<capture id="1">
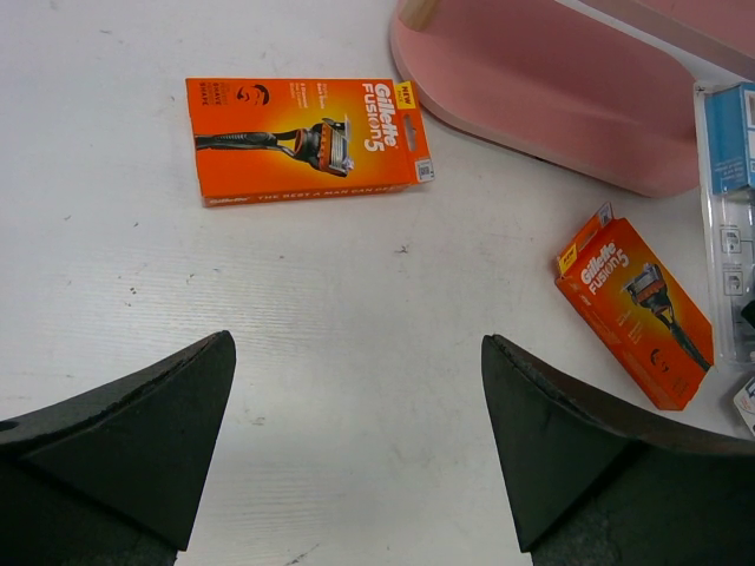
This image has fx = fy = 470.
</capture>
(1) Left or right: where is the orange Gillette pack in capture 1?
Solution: right
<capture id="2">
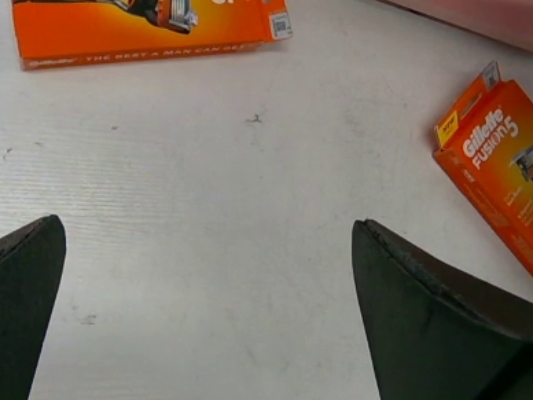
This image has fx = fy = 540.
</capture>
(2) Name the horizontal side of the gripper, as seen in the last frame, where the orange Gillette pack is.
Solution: right
